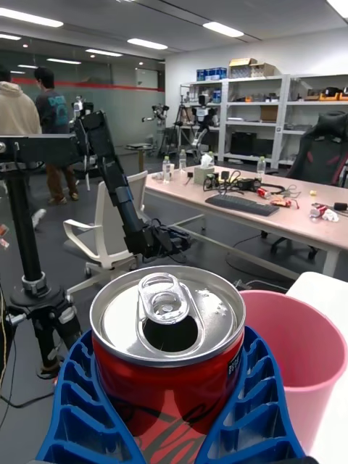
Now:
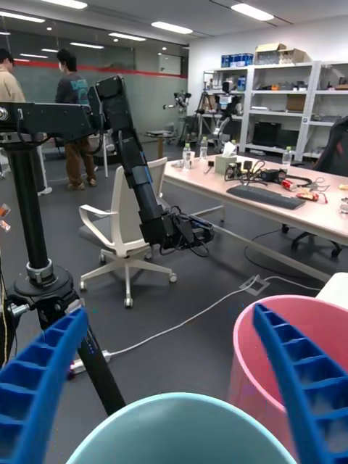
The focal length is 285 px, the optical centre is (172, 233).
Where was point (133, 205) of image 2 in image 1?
[116, 218]
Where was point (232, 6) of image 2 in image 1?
[204, 24]
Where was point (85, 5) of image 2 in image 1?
[61, 24]
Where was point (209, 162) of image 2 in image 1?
[189, 173]
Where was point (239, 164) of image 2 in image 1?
[217, 174]
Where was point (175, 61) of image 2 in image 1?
[152, 76]
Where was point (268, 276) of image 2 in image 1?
[250, 280]
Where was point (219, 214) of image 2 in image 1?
[200, 222]
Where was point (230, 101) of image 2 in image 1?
[206, 113]
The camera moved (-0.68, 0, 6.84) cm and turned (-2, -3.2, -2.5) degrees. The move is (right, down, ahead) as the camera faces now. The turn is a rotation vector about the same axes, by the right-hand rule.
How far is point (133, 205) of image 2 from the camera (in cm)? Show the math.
Same point in image 1: (116, 218)
Lens distortion: small
Without the rotation = (116, 218) rotated by (2, 3.2, 2.5) degrees = (133, 206)
Shift in y = 206 - 205 = 1 px, too small to triangulate
Depth: about 174.3 cm
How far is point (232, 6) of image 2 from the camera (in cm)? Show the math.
Same point in image 1: (204, 24)
Lens distortion: small
Without the rotation = (204, 24) rotated by (2, 3.2, 2.5) degrees = (231, 8)
Shift in y = 8 - 6 = 2 px, too small to triangulate
Depth: about 522.0 cm
